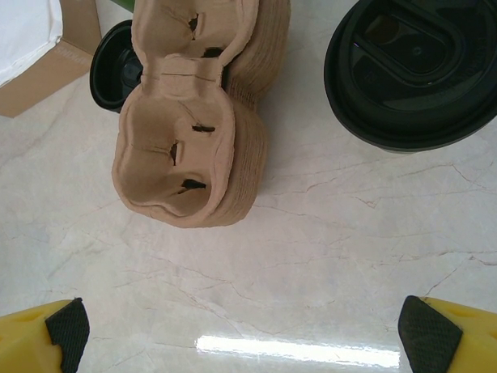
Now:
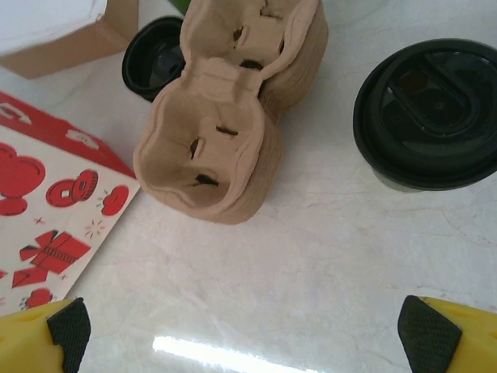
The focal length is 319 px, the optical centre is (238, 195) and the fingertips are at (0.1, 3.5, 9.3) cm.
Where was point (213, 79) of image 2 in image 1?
[173, 78]
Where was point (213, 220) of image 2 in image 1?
[205, 226]
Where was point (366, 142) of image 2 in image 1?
[344, 110]
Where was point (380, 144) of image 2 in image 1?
[359, 109]
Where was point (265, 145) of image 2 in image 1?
[241, 136]
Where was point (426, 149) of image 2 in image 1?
[412, 104]
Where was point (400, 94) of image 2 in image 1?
[369, 47]
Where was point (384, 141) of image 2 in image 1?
[362, 105]
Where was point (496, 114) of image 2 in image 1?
[487, 45]
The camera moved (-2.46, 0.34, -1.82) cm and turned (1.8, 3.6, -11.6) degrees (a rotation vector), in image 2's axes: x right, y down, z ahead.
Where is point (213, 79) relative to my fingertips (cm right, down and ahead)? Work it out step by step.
In image 1: (173, 78)
Lens distortion: small
Corrected for the turn = (173, 78) rotated by (-1.8, -3.6, 11.6) degrees = (177, 75)
Shift in x = 177 - 213 = -36 px
Pixels from centre = 177 - 238 = -61 px
Depth = (focal length * move right - pixels from centre * move ahead) / shift = (319 * (-2.46) - (-61) * (-1.82)) / (-36) = (-784.74 - 111.02) / (-36) = -895.76 / (-36) = 24.9 cm
Right of the camera = (x - centre x) * depth / focal length = (213 - 238) * 24.9 / 319 = -2.0 cm
Down from the camera = (y - centre y) * depth / focal length = (79 - 195) * 24.9 / 319 = -9.1 cm
From the fingertips = (right, down, depth) - fingertips = (-2.0, -9.1, 24.9) - (0.1, 3.5, 9.3) = (-2.1, -12.6, 15.6) cm
Would closing now pinch that exact spot? no
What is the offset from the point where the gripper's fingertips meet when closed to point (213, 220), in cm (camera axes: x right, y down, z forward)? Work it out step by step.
In image 1: (205, 226)
Lens distortion: small
Corrected for the turn = (205, 226) rotated by (-1.8, -3.6, 11.6) degrees = (178, 227)
Shift in x = 178 - 213 = -35 px
Pixels from centre = 178 - 238 = -60 px
Depth = (focal length * move right - pixels from centre * move ahead) / shift = (319 * (-2.46) - (-60) * (-1.82)) / (-35) = (-784.74 - 109.2) / (-35) = -893.94 / (-35) = 25.5 cm
Right of the camera = (x - centre x) * depth / focal length = (213 - 238) * 25.5 / 319 = -2.0 cm
Down from the camera = (y - centre y) * depth / focal length = (220 - 195) * 25.5 / 319 = 2.0 cm
From the fingertips = (right, down, depth) - fingertips = (-2.0, 2.0, 25.5) - (0.1, 3.5, 9.3) = (-2.1, -1.5, 16.2) cm
Would closing now pinch that exact spot? no
